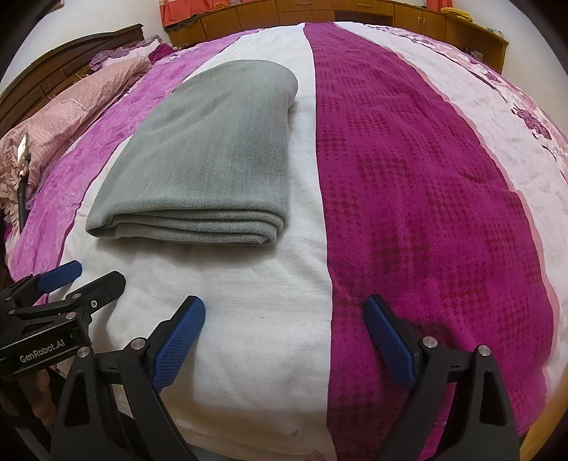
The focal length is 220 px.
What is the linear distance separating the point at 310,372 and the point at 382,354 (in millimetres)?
32

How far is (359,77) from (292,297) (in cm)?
28.6

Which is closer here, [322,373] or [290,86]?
[322,373]

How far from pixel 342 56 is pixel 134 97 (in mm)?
576

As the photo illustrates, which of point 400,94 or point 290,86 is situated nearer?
point 290,86

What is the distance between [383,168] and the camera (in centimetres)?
12.9

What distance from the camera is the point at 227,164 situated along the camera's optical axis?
107 millimetres

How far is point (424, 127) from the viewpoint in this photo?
0.15 meters

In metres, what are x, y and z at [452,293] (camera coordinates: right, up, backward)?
(0.089, -0.029, -0.088)

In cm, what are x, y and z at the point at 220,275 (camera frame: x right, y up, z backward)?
(-3.3, -1.9, -10.8)

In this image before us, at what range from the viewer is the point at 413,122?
0.15 meters

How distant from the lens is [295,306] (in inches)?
3.77

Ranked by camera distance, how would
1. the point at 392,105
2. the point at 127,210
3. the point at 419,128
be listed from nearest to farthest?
the point at 127,210, the point at 419,128, the point at 392,105

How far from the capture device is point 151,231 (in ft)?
0.37

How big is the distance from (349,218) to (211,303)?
0.09m

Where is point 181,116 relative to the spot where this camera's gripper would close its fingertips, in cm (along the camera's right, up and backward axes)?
(-9.1, 14.3, -2.5)

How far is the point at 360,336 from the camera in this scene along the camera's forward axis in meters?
0.09

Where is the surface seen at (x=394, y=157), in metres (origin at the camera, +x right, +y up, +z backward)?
(0.076, 0.056, -0.131)

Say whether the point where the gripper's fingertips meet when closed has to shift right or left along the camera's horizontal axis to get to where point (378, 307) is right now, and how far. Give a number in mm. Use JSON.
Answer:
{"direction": "right", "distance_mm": 40}

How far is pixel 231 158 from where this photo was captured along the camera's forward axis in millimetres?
108

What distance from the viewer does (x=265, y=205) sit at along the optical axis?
0.10 m

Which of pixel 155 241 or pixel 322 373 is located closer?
pixel 322 373

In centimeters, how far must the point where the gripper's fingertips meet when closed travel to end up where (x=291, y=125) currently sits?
13.8

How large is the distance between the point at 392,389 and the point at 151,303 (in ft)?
0.44

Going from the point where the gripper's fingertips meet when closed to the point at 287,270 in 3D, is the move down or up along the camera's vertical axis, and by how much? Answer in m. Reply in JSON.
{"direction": "up", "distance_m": 0.021}

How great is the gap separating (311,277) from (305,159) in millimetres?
84

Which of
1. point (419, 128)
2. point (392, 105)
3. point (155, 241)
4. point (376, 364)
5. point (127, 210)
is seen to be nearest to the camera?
point (376, 364)
